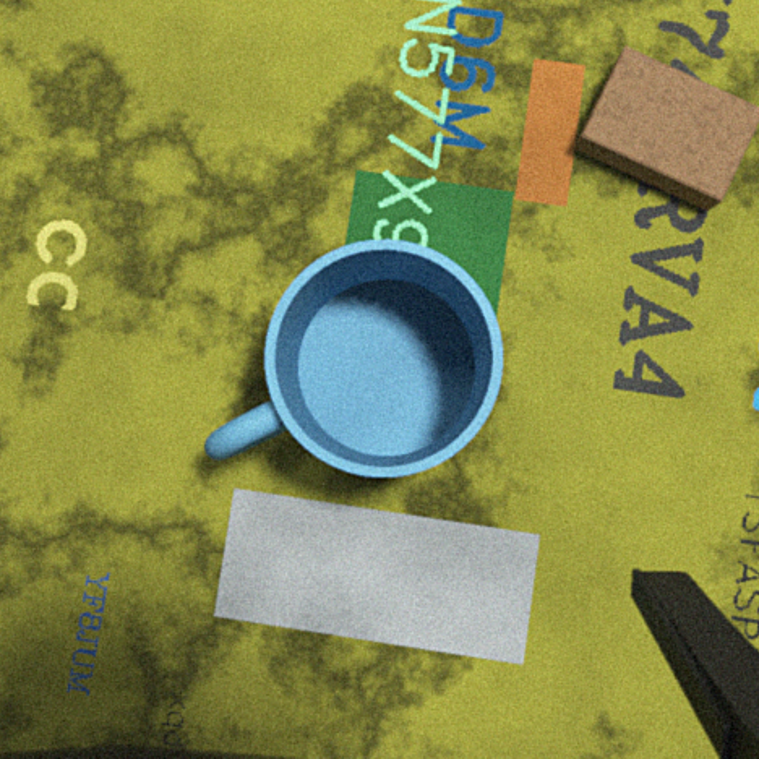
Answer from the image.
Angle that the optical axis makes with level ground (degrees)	88
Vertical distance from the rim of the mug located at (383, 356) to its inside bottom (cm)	7.1
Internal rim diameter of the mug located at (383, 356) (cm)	7.0
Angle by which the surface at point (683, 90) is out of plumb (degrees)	90
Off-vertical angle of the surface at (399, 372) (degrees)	90
